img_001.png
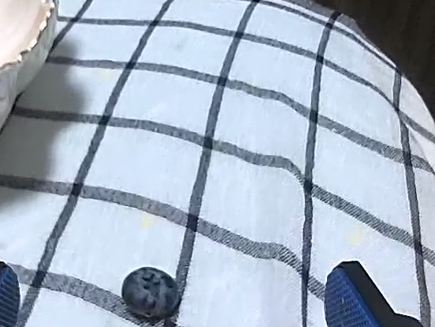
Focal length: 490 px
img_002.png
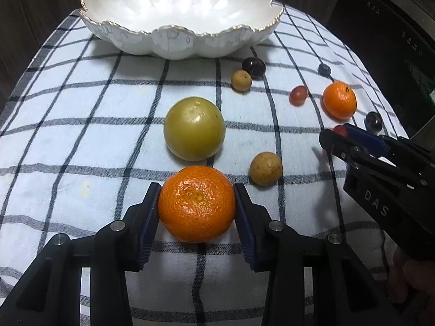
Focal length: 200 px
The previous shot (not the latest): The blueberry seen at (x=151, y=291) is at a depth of 18.0 centimetres.
